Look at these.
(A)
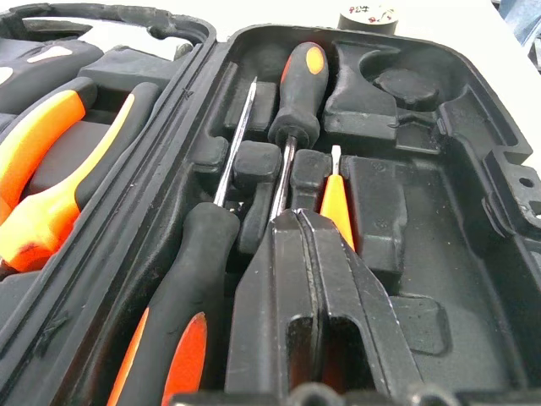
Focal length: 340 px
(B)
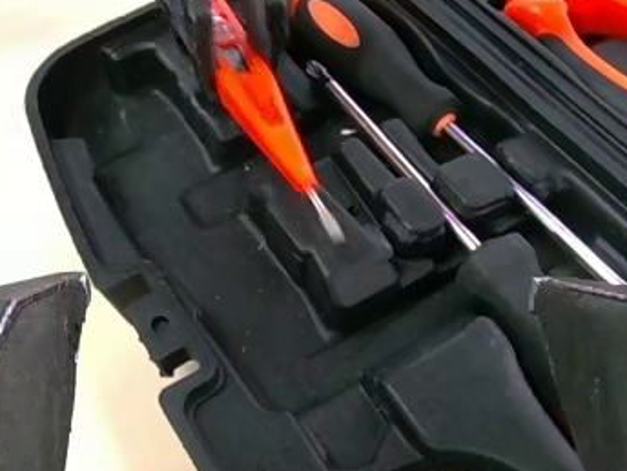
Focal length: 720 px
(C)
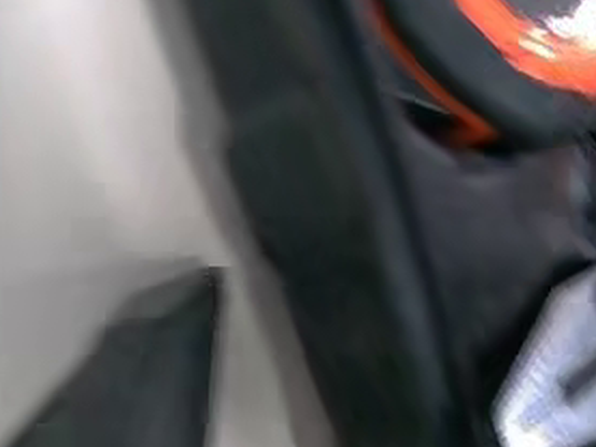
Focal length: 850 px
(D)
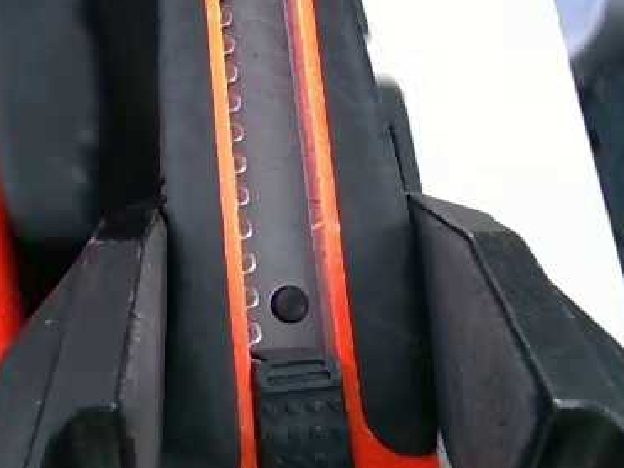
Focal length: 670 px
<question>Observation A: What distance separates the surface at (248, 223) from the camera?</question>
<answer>It's 11.6 centimeters away.</answer>
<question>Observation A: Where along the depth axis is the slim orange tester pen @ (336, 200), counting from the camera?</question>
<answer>Maybe 11.9 centimeters.</answer>
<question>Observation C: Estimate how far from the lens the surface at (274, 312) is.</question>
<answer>About 11.4 centimeters.</answer>
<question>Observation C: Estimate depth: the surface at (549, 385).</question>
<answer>Roughly 10.2 centimeters.</answer>
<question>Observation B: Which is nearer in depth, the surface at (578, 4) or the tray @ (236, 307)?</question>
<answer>Going with the tray @ (236, 307).</answer>
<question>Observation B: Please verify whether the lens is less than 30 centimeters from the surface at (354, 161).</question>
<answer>yes</answer>
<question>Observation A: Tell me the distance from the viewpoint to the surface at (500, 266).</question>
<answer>Around 11.5 centimeters.</answer>
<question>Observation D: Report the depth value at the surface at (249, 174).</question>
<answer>Estimated at 9.4 centimeters.</answer>
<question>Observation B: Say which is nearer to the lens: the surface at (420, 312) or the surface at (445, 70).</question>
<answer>I'd say the surface at (420, 312).</answer>
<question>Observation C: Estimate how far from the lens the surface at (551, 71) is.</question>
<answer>About 11.1 centimeters from the camera.</answer>
